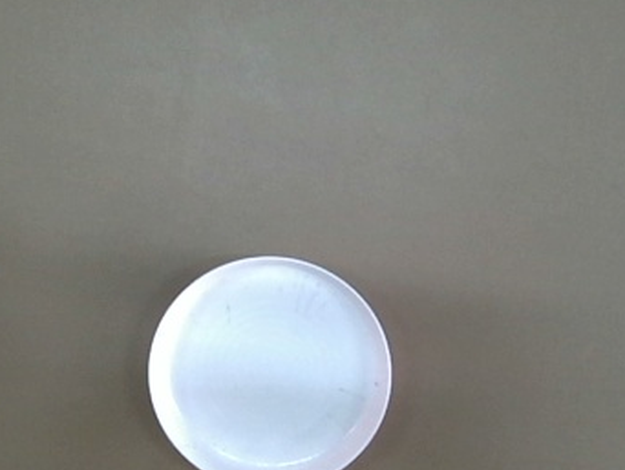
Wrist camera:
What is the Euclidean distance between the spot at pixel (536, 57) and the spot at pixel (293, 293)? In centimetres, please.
Straight line: 25.0 cm.

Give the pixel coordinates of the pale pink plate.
(269, 372)

